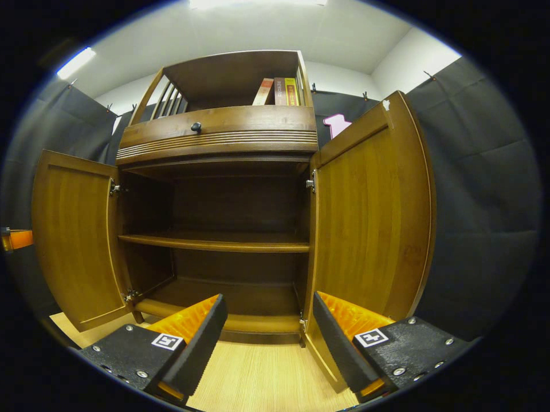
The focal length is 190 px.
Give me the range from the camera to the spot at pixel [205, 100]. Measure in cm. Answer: about 64.3 cm
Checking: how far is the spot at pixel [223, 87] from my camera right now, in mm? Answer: about 572 mm
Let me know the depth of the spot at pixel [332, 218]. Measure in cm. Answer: about 26.0 cm
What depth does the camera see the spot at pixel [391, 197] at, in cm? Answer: about 13.0 cm
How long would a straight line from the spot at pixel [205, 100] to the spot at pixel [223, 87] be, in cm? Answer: about 12.1 cm
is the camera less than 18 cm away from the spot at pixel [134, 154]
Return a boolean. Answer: false
